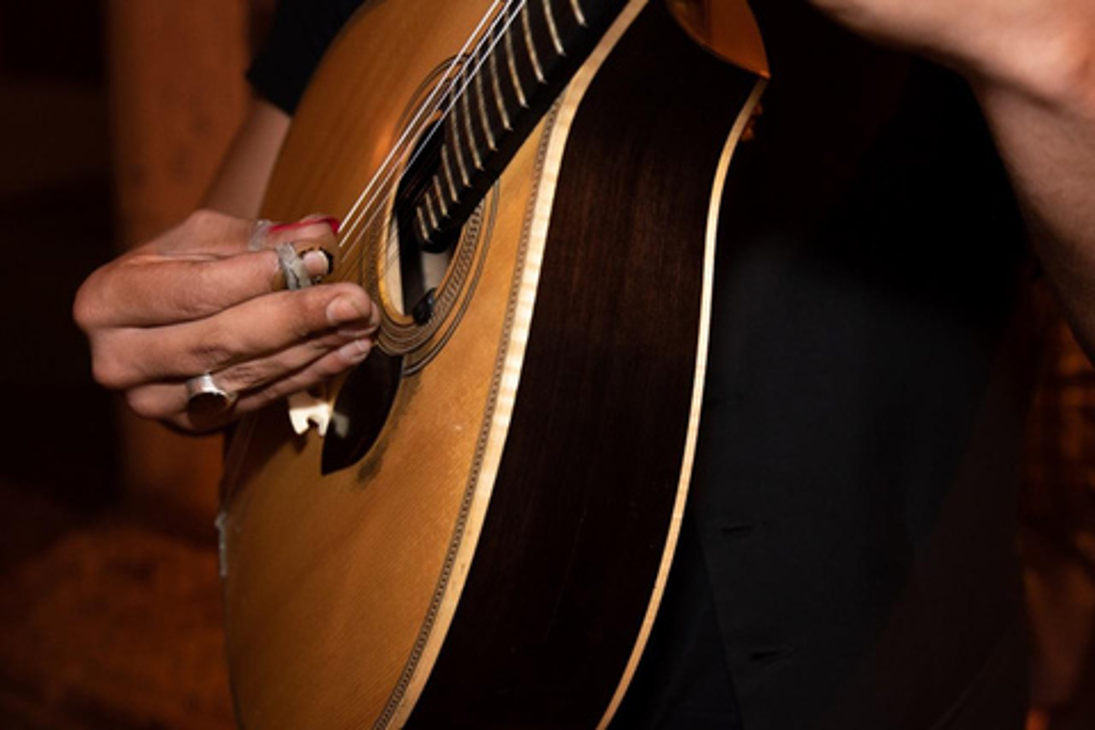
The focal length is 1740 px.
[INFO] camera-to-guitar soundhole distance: 73.1 centimeters.
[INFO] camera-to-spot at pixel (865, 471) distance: 75.7 centimeters.
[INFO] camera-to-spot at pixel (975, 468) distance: 76.2 centimeters.
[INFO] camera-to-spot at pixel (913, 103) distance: 72.5 centimeters.
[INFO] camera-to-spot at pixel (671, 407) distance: 64.7 centimeters.
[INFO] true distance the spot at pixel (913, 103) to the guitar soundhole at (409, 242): 21.8 centimeters.
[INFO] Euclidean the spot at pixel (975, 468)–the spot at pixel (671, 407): 18.4 centimeters.
